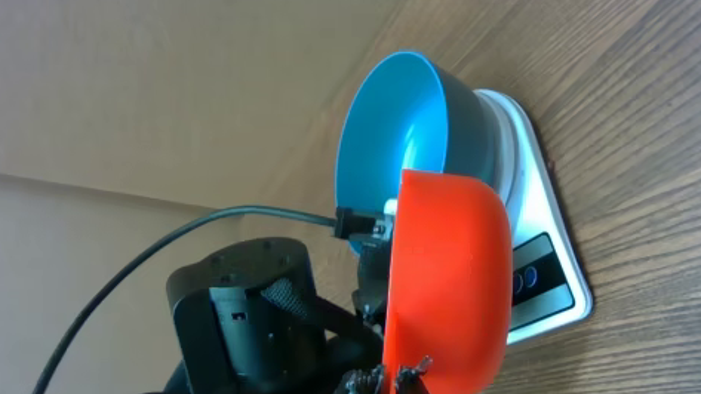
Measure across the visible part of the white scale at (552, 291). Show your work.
Physical size ≈ 16.7 cm
Opposite edges: (523, 111), (551, 330)
Size in the image = sqrt((551 - 523)^2 + (330 - 111)^2) = 221 px
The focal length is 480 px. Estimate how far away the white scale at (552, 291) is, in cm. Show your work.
Depth = focal length * physical size / size in the image = 480 * 16.7 / 221 = 36.3 cm
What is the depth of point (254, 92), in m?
0.71
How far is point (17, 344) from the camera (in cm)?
78.6
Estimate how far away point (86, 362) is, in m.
0.84
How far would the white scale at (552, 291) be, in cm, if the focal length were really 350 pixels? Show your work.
Depth = focal length * physical size / size in the image = 350 * 16.7 / 221 = 26.4 cm
